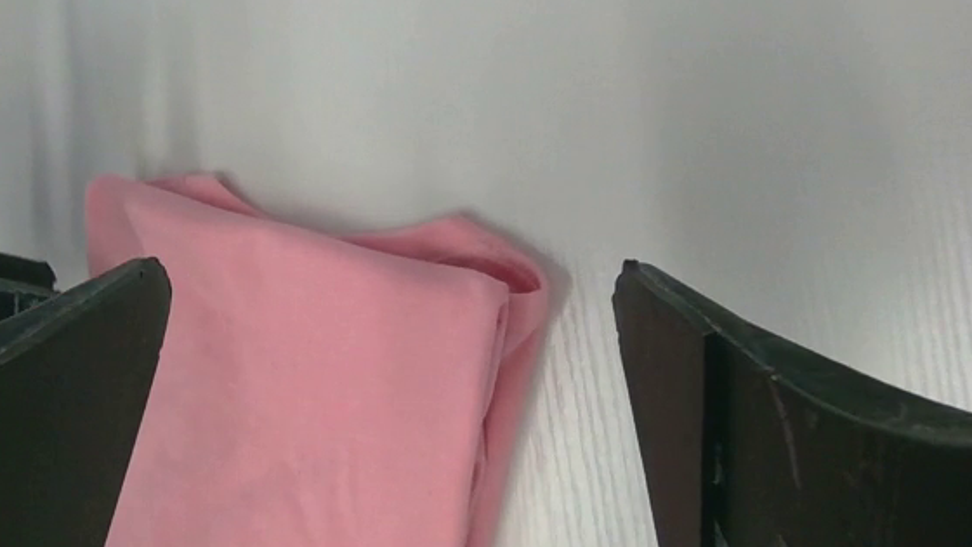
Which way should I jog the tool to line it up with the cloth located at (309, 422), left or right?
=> left
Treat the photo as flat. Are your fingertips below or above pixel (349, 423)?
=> above
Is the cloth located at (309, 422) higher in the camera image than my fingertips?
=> no
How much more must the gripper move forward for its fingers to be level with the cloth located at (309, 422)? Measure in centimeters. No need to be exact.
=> approximately 5 cm
